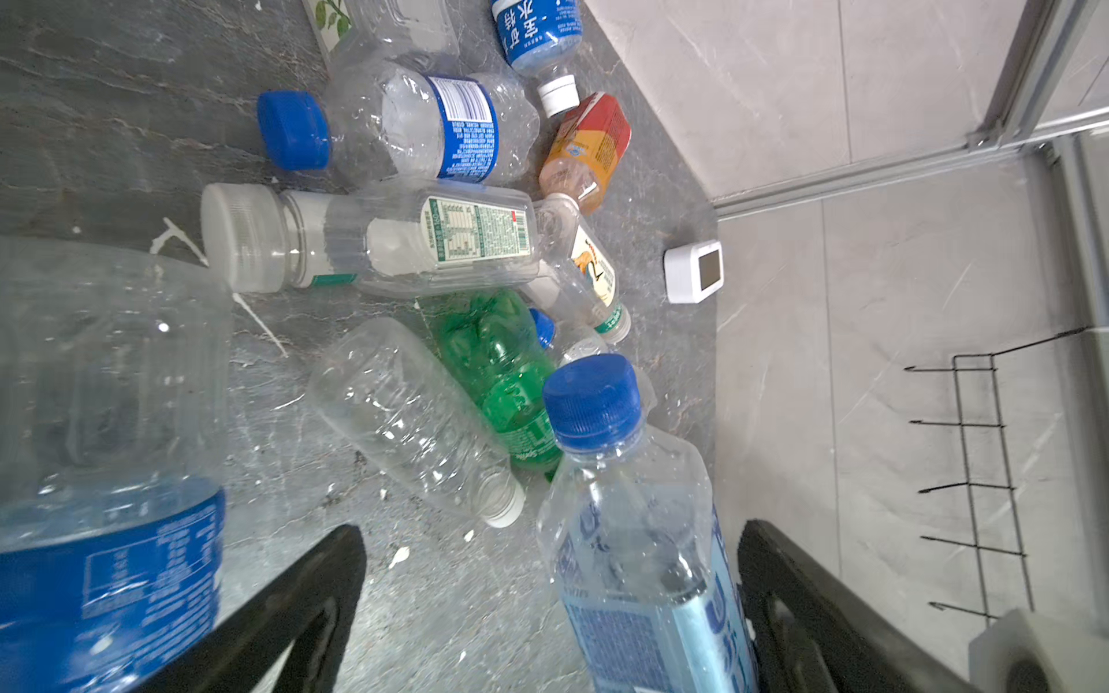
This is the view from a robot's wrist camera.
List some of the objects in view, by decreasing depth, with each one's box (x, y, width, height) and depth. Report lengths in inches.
white digital thermometer: [664, 240, 60, 64], 21.3 in
green plastic bottle: [433, 289, 129, 183], 9.0 in

